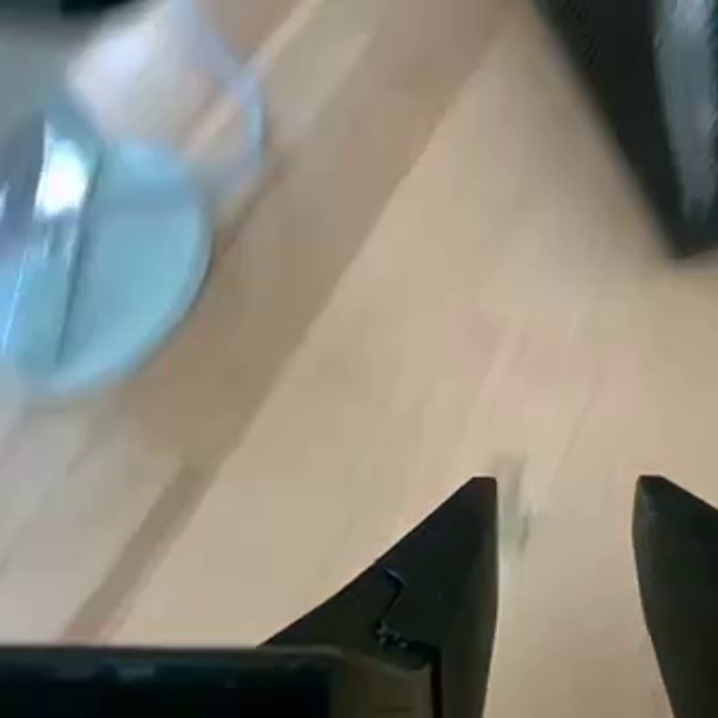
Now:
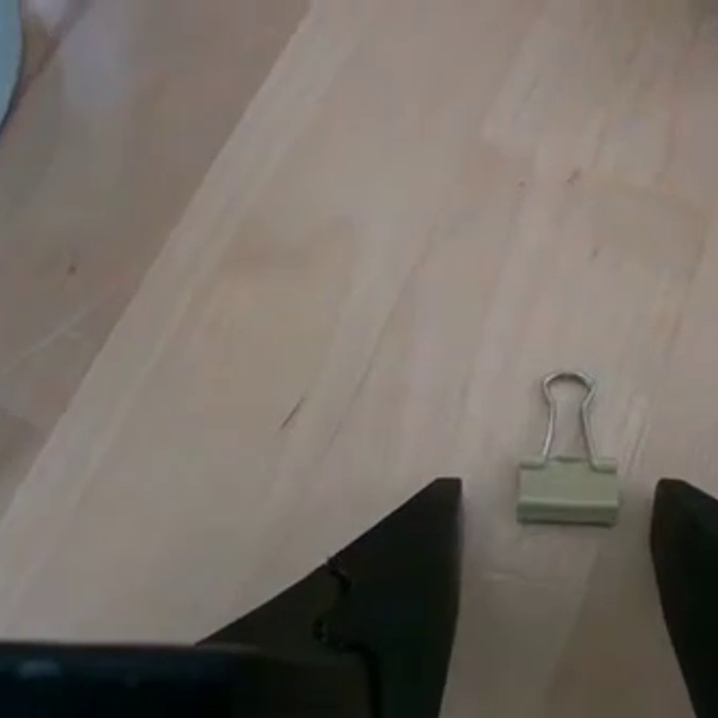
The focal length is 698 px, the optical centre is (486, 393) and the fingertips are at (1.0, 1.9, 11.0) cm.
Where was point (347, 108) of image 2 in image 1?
[399, 284]
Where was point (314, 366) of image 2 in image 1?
[364, 451]
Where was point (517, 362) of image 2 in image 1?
[478, 460]
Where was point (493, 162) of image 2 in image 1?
[481, 325]
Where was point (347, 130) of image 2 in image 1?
[398, 298]
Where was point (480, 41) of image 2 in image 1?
[484, 245]
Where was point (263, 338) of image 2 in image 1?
[337, 430]
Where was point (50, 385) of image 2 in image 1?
[216, 450]
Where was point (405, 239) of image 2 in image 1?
[423, 374]
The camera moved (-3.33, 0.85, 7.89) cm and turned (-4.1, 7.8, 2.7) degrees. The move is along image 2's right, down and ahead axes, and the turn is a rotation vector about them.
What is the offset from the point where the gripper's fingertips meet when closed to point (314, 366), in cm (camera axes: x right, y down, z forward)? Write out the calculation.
Match in image 1: (364, 451)
Lens distortion: small
Corrected for the turn = (364, 451) rotated by (4.1, -7.8, -2.7) degrees = (266, 410)
Shift in x = 266 − 314 = -48 px
Pixels from centre = 266 − 486 = -220 px
Depth = (focal length × move right − pixels from centre × move ahead) ÷ shift = (698 × (-3.33) − (-220) × 7.89) ÷ (-48) = (-2324.34 − (-1735.8)) ÷ (-48) = -588.54 ÷ (-48) = 12.3 cm
Right of the camera = (x − centre x) × depth ÷ focal length = (314 − 486) × 12.3 ÷ 698 = -3.0 cm
Down from the camera = (y − centre y) × depth ÷ focal length = (366 − 393) × 12.3 ÷ 698 = -0.5 cm
Offset = (right, down, depth) − fingertips = (-3.0, -0.5, 12.3) − (1.0, 1.9, 11.0) = (-4.0, -2.4, 1.3) cm
Would the fingertips close on that exact spot? no
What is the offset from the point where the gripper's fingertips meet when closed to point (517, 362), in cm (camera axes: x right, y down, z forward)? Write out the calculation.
Match in image 1: (478, 460)
Lens distortion: small
Corrected for the turn = (478, 460) rotated by (4.1, -7.8, -2.7) degrees = (384, 413)
Shift in x = 384 − 517 = -133 px
Pixels from centre = 384 − 486 = -102 px
Depth = (focal length × move right − pixels from centre × move ahead) ÷ shift = (698 × (-3.33) − (-102) × 7.89) ÷ (-133) = (-2324.34 − (-804.78)) ÷ (-133) = -1519.56 ÷ (-133) = 11.4 cm
Right of the camera = (x − centre x) × depth ÷ focal length = (517 − 486) × 11.4 ÷ 698 = 0.5 cm
Down from the camera = (y − centre y) × depth ÷ focal length = (362 − 393) × 11.4 ÷ 698 = -0.5 cm
Offset = (right, down, depth) − fingertips = (0.5, -0.5, 11.4) − (1.0, 1.9, 11.0) = (-0.5, -2.4, 0.4) cm
Would the fingertips close on that exact spot? no
